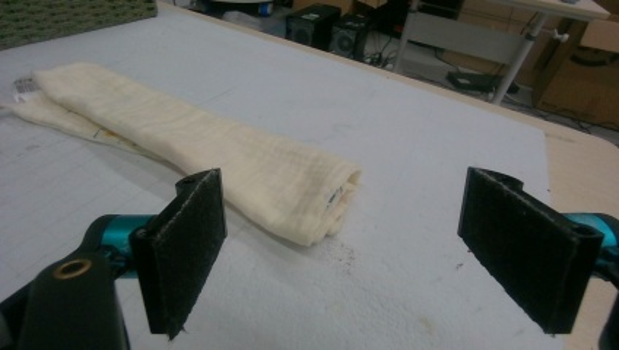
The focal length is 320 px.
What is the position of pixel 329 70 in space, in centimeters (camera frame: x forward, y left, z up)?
(42.3, -2.7, 13.9)

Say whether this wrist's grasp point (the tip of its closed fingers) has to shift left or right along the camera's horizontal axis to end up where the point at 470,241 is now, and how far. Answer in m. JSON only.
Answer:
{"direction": "right", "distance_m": 0.042}

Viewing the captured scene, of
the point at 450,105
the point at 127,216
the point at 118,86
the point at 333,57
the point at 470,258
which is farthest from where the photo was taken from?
the point at 333,57

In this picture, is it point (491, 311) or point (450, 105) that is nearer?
point (491, 311)

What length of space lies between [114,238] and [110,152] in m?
0.219

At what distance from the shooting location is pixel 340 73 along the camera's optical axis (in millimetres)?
419

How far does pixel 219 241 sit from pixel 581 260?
0.089m

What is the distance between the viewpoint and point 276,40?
0.499m

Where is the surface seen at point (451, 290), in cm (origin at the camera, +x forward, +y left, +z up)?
(19.4, -8.8, -7.2)

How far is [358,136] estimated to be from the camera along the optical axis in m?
0.313

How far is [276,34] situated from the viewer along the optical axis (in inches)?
98.30

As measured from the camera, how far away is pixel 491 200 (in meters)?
0.088

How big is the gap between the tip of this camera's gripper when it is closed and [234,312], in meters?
0.101

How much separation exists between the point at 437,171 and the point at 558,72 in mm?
2123

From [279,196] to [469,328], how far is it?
13.7 centimetres

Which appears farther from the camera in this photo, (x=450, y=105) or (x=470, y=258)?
(x=450, y=105)

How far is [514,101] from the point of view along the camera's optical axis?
2020 millimetres

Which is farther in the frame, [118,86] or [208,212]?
[118,86]

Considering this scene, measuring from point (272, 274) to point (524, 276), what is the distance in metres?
0.139

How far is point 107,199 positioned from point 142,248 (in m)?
0.189

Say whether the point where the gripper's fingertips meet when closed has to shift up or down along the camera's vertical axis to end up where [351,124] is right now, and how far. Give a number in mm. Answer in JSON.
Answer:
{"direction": "up", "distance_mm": 58}

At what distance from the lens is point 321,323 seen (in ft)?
0.559

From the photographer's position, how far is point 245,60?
42.0 cm

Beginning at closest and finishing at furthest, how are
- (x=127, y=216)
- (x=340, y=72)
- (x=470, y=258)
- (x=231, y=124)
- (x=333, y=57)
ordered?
(x=127, y=216) < (x=470, y=258) < (x=231, y=124) < (x=340, y=72) < (x=333, y=57)

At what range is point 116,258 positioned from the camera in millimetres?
68

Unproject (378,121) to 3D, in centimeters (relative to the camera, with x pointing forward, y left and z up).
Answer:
(33.8, -7.4, 5.6)

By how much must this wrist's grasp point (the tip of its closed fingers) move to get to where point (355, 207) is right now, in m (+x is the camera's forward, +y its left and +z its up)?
(0.126, -0.026, -0.019)
